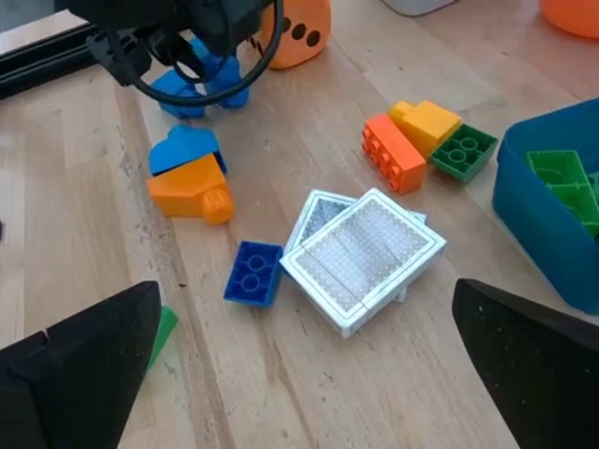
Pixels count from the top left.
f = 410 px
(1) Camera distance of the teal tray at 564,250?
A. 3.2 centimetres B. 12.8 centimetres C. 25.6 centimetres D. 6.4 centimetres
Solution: C.
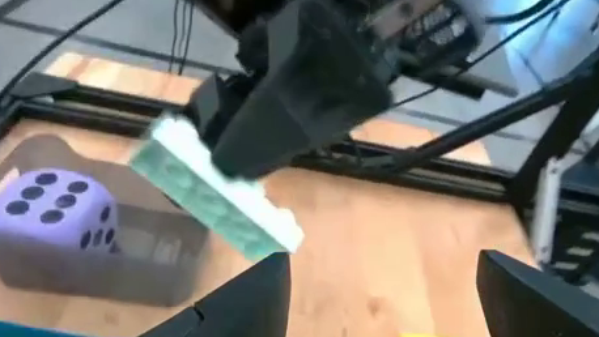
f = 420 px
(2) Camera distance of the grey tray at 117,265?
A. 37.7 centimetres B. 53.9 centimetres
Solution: A.
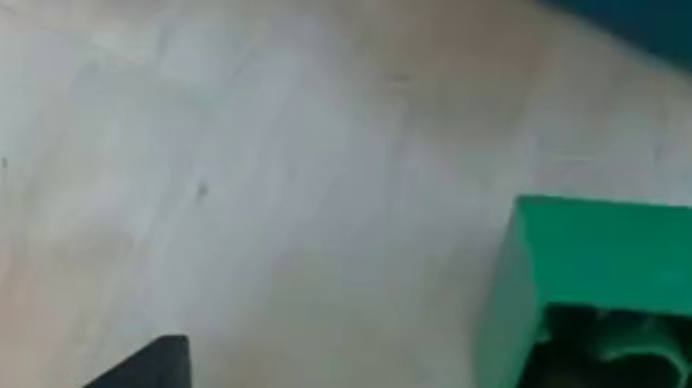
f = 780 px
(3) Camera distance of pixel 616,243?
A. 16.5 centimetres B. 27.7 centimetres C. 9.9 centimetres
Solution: C.
